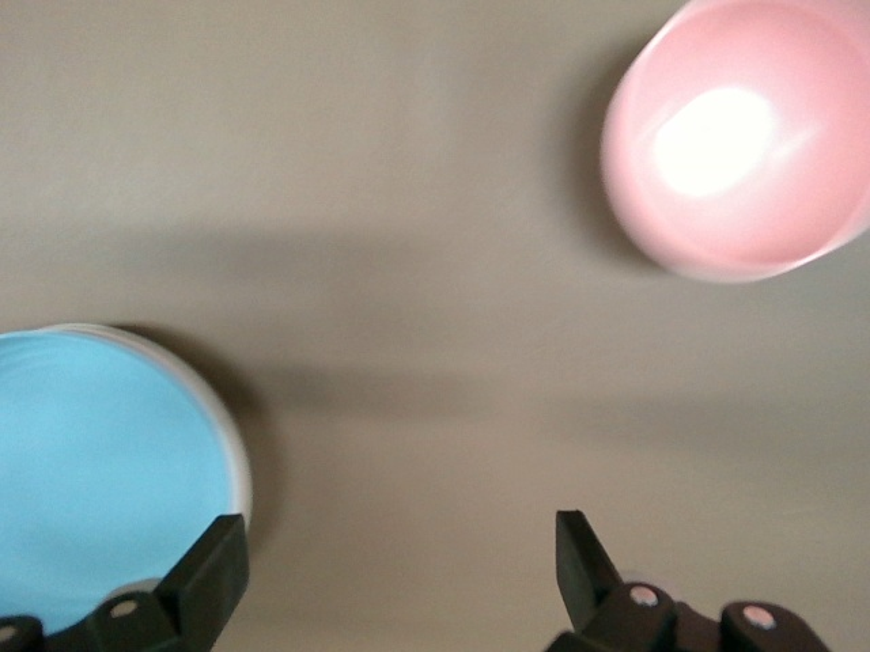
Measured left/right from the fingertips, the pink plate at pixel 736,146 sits 17.4 cm to the right.
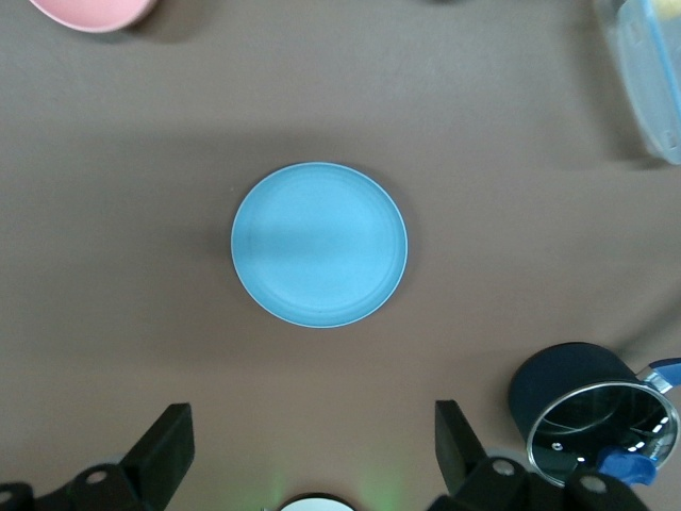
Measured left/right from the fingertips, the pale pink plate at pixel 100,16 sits 21.2 cm to the left.
